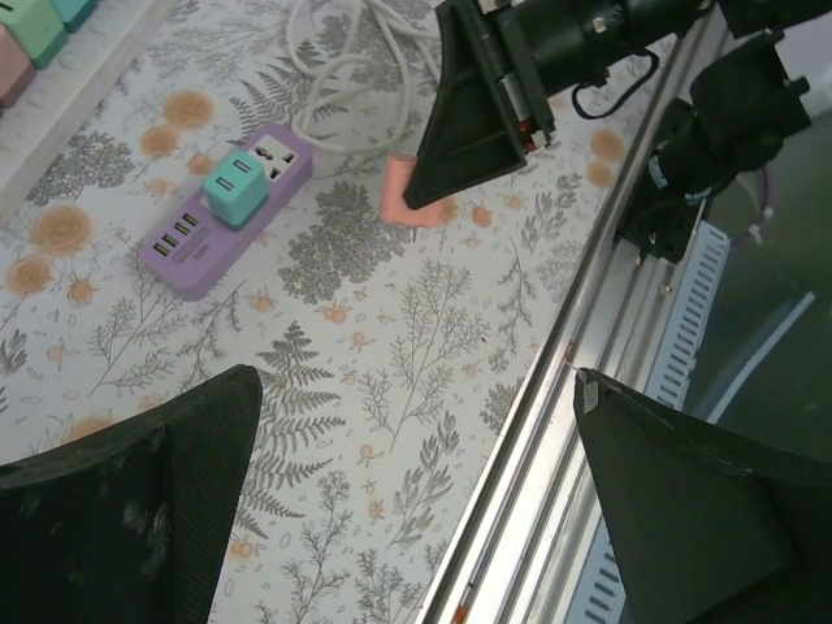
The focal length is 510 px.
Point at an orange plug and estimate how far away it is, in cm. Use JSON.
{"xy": [399, 165], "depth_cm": 33.2}
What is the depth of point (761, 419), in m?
0.468
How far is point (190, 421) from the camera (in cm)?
10.4
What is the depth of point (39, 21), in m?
0.376
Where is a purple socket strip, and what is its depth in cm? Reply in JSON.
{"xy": [189, 252], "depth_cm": 37.6}
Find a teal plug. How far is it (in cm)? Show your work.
Position in the image: (238, 185)
Endpoints: (214, 215), (260, 163)
Span in pixels = sqrt((260 - 214)^2 + (215 - 163)^2) = 69 px
Physical span: about 5.0 cm
Depth = focal length * physical span / span in pixels = 510 * 5.0 / 69 = 37.0 cm
